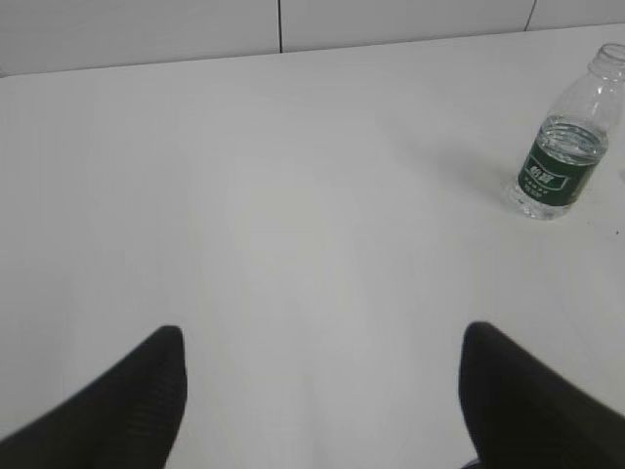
Would a move to the left bring the gripper in line with the bottle? Yes or no?
Answer:
No
How far away does the bottle sit from the point where this was shot (cm)?
Answer:
It's roughly 42.9 centimeters from the lens.
